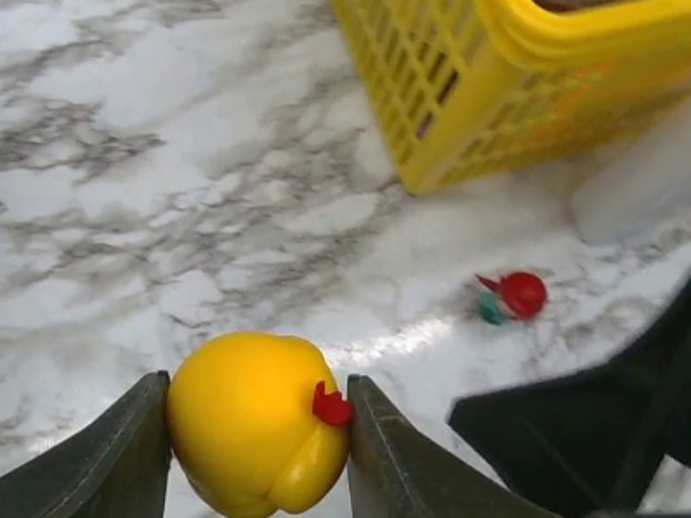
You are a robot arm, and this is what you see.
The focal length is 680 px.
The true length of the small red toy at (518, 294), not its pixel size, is 51 millimeters.
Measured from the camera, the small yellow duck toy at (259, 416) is 130 millimeters away.
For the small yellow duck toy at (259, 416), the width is 35 millimeters.
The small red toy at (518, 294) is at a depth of 458 millimeters.
